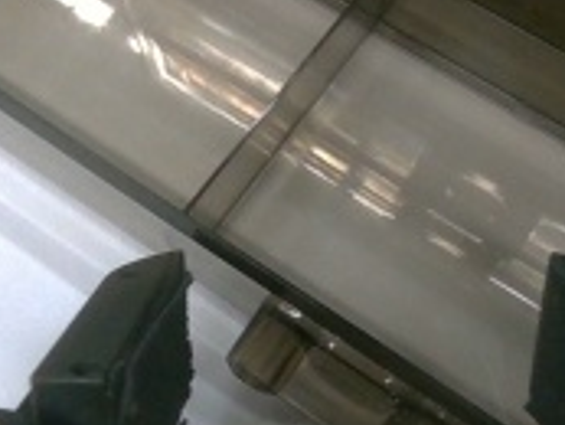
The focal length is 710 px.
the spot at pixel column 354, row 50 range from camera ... 14.7 centimeters
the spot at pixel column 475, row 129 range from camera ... 14.1 centimeters
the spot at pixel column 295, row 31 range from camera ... 15.1 centimeters
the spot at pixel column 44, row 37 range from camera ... 15.0 centimeters
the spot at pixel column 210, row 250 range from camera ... 10.2 centimeters
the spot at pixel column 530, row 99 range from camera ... 14.3 centimeters
